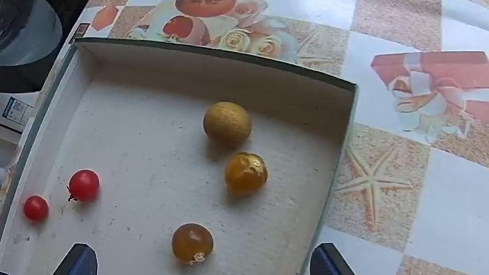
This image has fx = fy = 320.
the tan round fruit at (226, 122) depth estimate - 174 mm
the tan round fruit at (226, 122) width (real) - 27 mm
